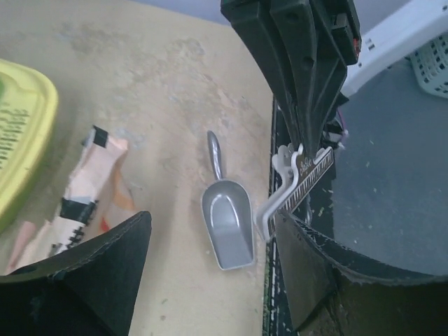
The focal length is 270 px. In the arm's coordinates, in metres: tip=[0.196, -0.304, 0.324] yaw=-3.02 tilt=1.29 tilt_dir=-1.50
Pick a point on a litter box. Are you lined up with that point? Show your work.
Litter box: pixel (29, 94)
Going straight down, the gripper lands at: (185, 273)
Offset right in the image ≈ -0.233 m
Offset up in the image ≈ 0.216 m
Image right, in the arm's axes = (cos(yaw), sin(yaw)) = (cos(-3.02), sin(-3.02)) = (-0.993, -0.121)
Image up, in the arm's axes = (-sin(yaw), cos(yaw)) = (0.121, -0.993)
Move = offset right * image right + offset up * image up = -0.233 * (-0.993, -0.121) + 0.216 * (0.121, -0.993) = (0.258, -0.186) m
Target = tip + move = (0.196, -0.304) + (0.258, -0.186) = (0.454, -0.490) m
Distance to move = sqrt(0.258^2 + (-0.186)^2) = 0.318 m
Lined up (within 0.02 m)? 0.318 >= 0.02, so no
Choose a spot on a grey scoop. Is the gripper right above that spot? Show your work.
Grey scoop: pixel (226, 202)
Going straight down, the gripper lands at: (185, 273)
Offset right in the image ≈ 0.063 m
Offset up in the image ≈ 0.115 m
Image right, in the arm's axes = (cos(yaw), sin(yaw)) = (cos(-3.02), sin(-3.02)) = (-0.993, -0.121)
Image up, in the arm's axes = (-sin(yaw), cos(yaw)) = (0.121, -0.993)
Move = offset right * image right + offset up * image up = 0.063 * (-0.993, -0.121) + 0.115 * (0.121, -0.993) = (-0.049, -0.122) m
Target = tip + move = (0.196, -0.304) + (-0.049, -0.122) = (0.147, -0.426) m
Distance to move = sqrt((-0.049)^2 + (-0.122)^2) = 0.131 m
Lined up (within 0.02 m)? 0.131 >= 0.02, so no
